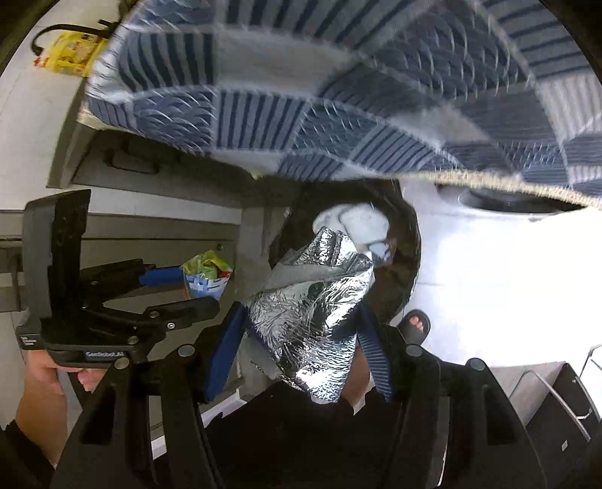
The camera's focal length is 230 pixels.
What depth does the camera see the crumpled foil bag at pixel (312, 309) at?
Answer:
4.0 in
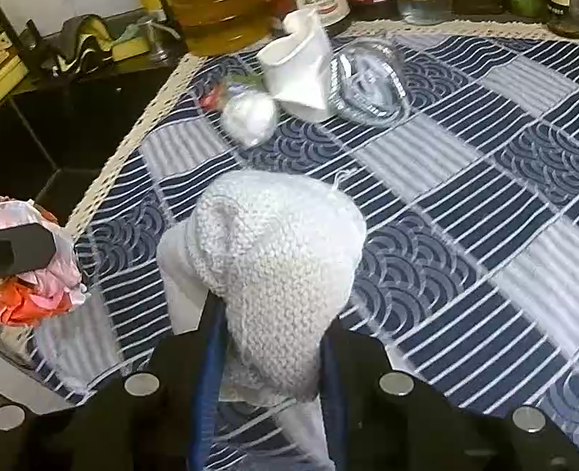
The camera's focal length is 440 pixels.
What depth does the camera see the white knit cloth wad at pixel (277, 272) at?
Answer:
3.9 in
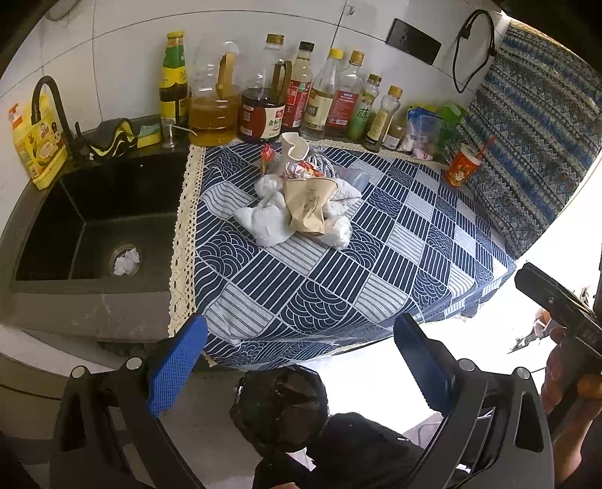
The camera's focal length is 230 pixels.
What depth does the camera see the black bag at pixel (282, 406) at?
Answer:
22.3 in
